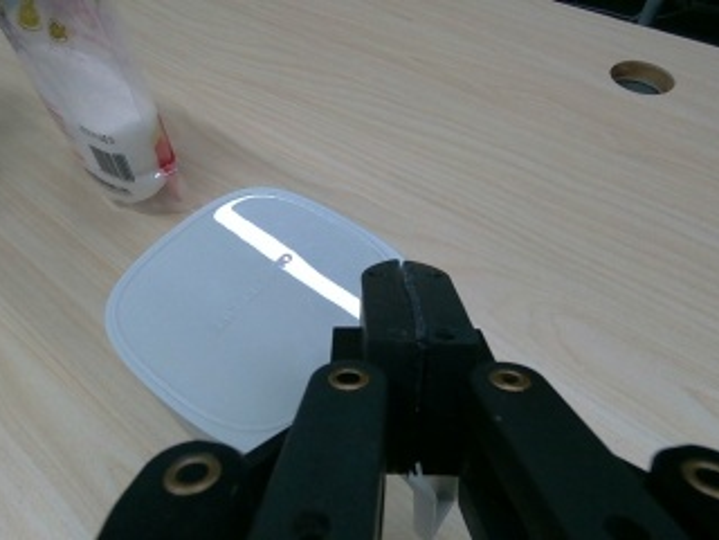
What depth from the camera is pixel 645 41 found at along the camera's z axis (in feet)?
1.410

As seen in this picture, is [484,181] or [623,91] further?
[623,91]

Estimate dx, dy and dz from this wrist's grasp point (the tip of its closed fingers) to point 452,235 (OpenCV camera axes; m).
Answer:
(0.048, -0.028, 0.186)

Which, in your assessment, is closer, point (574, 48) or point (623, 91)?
point (623, 91)

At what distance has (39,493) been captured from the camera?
21.3 centimetres

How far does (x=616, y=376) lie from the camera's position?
24.1 cm

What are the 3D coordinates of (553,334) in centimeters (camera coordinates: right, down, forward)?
(10.2, 3.4, 25.6)

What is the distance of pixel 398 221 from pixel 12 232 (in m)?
0.245

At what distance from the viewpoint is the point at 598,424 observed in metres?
0.227

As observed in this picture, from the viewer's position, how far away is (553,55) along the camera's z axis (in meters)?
0.417

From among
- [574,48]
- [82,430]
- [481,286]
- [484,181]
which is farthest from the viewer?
[574,48]

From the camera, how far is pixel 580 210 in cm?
30.9

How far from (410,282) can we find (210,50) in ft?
1.338

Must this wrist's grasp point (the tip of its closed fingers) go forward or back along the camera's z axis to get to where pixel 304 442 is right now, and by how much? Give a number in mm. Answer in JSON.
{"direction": "back", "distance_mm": 54}

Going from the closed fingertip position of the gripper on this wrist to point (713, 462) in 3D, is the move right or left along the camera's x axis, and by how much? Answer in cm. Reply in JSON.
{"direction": "right", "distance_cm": 3.3}

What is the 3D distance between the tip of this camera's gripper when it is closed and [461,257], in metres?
0.183

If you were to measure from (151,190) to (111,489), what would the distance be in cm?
16.5

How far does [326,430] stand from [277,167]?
0.974 ft

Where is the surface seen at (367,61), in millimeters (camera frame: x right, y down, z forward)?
(7, -178, 416)

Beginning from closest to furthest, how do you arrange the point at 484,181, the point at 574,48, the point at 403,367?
the point at 403,367 → the point at 484,181 → the point at 574,48

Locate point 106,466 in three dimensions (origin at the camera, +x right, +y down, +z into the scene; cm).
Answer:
(-11.4, 8.9, 22.0)

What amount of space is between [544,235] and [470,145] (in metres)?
0.091

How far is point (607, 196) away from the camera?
31.5 centimetres

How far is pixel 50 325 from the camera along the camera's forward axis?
26.6 centimetres

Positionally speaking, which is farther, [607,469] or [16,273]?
[16,273]

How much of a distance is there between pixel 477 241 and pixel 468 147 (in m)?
0.088

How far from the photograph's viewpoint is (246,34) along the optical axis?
1.467 ft
